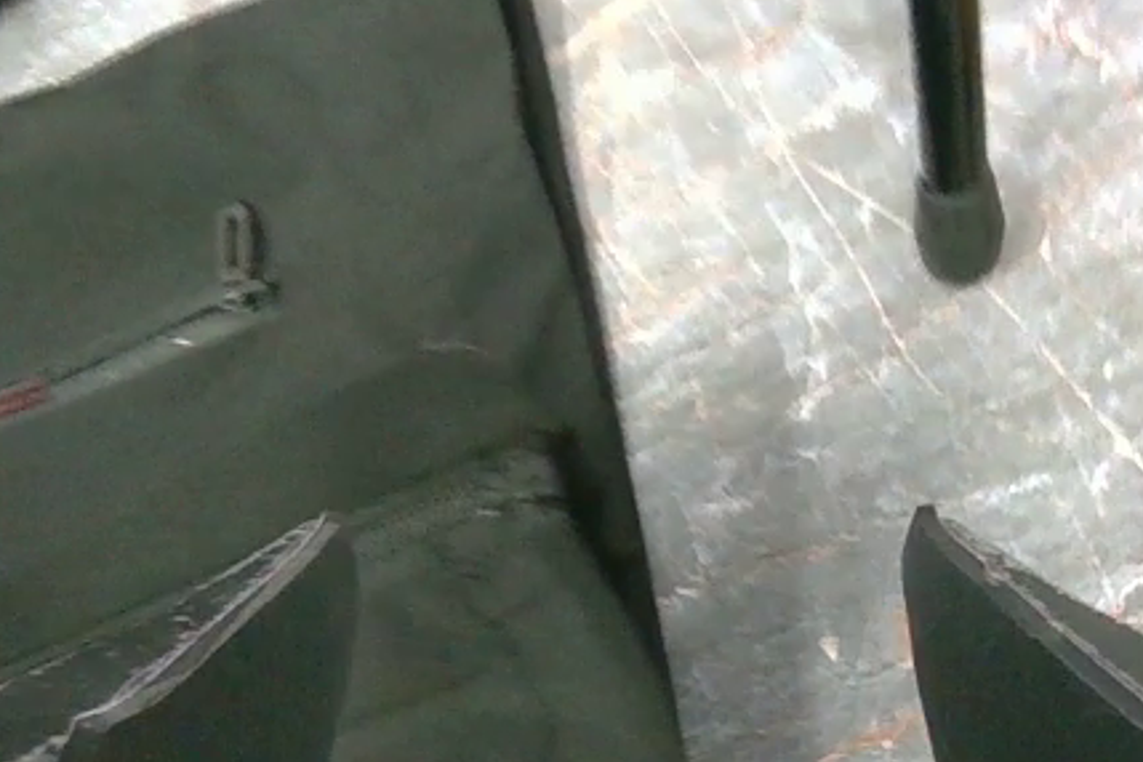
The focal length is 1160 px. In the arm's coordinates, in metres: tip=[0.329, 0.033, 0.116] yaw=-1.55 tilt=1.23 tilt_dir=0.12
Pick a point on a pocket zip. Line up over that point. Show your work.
Pocket zip: at (1, 408)
Going straight down, the gripper lands at: (766, 646)
Error right in the image ≈ -0.204 m
Error up in the image ≈ 0.070 m
Image right, in the arm's axes = (cos(yaw), sin(yaw)) = (cos(-1.55), sin(-1.55)) = (0.021, -1.000)
Image up, in the arm's axes = (-sin(yaw), cos(yaw)) = (1.000, 0.021)
Move = error right × image right + error up × image up = -0.204 × (0.021, -1.000) + 0.070 × (1.000, 0.021) = (0.066, 0.205) m
Goal = tip + move = (0.329, 0.033) + (0.066, 0.205) = (0.395, 0.238) m
Distance to move = √(0.066² + 0.205²) = 0.215 m
Already lined up (within 0.02 m)? 0.215 ≥ 0.02, so no
